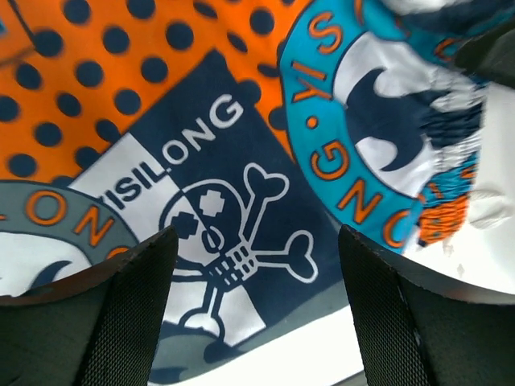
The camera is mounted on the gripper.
- What's the distance between the gripper's fingertips and the cloth near (x=256, y=125)? Report lengths in cm. Answer in JSON.
- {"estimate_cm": 6.0}
